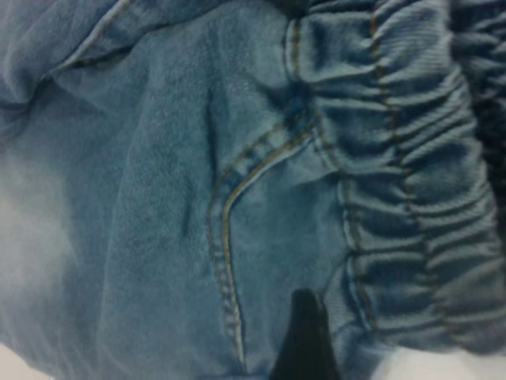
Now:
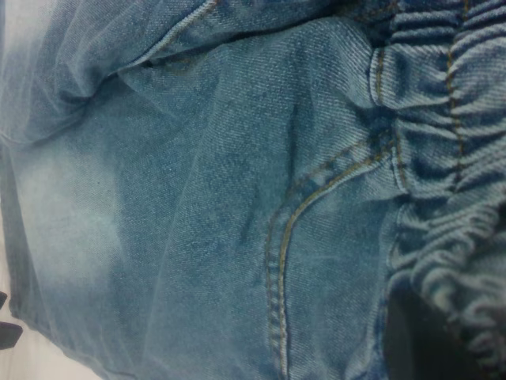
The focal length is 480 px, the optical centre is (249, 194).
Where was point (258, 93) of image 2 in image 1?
[175, 78]
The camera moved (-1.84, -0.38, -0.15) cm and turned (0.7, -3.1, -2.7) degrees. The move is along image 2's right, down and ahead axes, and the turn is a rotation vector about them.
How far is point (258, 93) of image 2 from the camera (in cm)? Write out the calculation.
Same point in image 1: (175, 78)
Lens distortion: small
With the camera's turn undone = (175, 78) rotated by (-0.7, 3.1, 2.7) degrees = (207, 82)
Parallax in x = 207 − 258 = -51 px
Pixels from centre = 207 − 249 = -42 px
Depth = (focal length × move right − pixels from centre × move ahead) ÷ parallax = (480 × (-1.84) − (-42) × (-0.15)) ÷ (-51) = (-883.2 − 6.3) ÷ (-51) = -889.5 ÷ (-51) = 17.4 cm
